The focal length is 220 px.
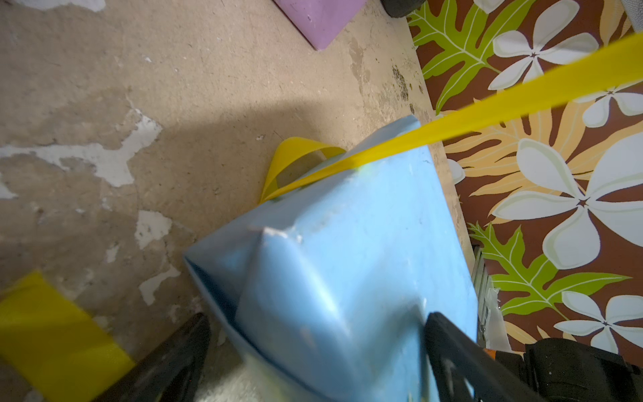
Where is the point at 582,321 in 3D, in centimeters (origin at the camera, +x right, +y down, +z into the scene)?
(54.6, 23.7, 46.6)

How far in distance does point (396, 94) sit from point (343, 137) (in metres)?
0.184

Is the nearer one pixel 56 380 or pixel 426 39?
pixel 56 380

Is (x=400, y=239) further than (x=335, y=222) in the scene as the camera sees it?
Yes

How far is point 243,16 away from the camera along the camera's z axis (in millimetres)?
159

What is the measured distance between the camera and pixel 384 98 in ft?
1.022

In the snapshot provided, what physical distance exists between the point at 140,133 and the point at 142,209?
0.033 m

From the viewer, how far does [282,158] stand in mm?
151

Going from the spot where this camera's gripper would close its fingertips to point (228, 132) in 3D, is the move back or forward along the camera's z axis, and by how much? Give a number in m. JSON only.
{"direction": "forward", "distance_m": 0.039}

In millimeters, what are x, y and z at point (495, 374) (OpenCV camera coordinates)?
(49, 46, 63)

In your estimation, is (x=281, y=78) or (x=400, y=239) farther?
(x=281, y=78)

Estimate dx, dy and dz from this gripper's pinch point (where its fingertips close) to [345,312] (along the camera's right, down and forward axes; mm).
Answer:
(7, -20, -30)

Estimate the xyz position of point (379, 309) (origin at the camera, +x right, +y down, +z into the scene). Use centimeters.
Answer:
(2.0, 3.5, 7.6)

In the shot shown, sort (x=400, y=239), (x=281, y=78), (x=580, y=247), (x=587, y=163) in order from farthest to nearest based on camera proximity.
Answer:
1. (x=580, y=247)
2. (x=587, y=163)
3. (x=281, y=78)
4. (x=400, y=239)

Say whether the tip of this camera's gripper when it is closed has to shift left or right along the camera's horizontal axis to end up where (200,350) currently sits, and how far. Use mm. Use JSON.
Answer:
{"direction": "left", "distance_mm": 48}

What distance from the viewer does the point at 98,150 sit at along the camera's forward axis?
9.2cm

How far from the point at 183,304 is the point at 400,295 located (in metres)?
0.095

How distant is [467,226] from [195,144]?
630mm

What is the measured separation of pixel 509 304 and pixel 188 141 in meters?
0.731

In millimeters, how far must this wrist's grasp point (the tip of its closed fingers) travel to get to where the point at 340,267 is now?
42

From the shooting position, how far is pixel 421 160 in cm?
13.6

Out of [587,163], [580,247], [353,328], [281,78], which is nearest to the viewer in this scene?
[353,328]

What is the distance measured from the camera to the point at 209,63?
13.4cm

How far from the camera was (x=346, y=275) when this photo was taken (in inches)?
2.69

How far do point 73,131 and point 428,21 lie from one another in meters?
0.649

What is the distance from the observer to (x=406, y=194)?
11.1cm

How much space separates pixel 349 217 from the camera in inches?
2.94
